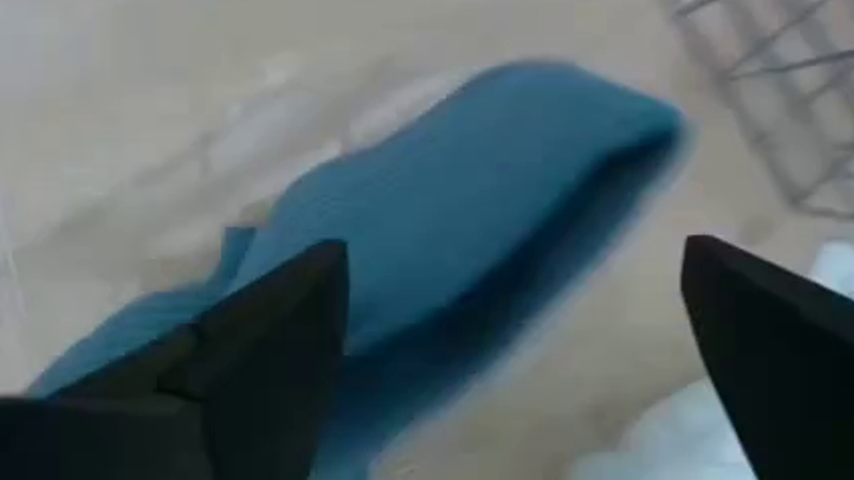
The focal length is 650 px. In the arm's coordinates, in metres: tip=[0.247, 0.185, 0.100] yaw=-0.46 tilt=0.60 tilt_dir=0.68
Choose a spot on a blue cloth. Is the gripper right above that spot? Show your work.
Blue cloth: pixel (453, 242)
Going straight down, the gripper lands at: (399, 262)
Error right in the image: about 0.018 m
Error up in the image: about 0.007 m
Image right, in the arm's axes = (cos(yaw), sin(yaw)) = (cos(-0.46), sin(-0.46)) = (0.896, -0.444)
Image up, in the arm's axes = (-sin(yaw), cos(yaw)) = (0.444, 0.896)
Move = error right * image right + error up * image up = 0.018 * (0.896, -0.444) + 0.007 * (0.444, 0.896) = (0.019, -0.002) m
Goal = tip + move = (0.247, 0.185) + (0.019, -0.002) = (0.266, 0.183) m
Distance to move = sqrt(0.019^2 + (-0.002)^2) = 0.019 m
Lined up (within 0.02 m)? 0.019 < 0.02, so yes
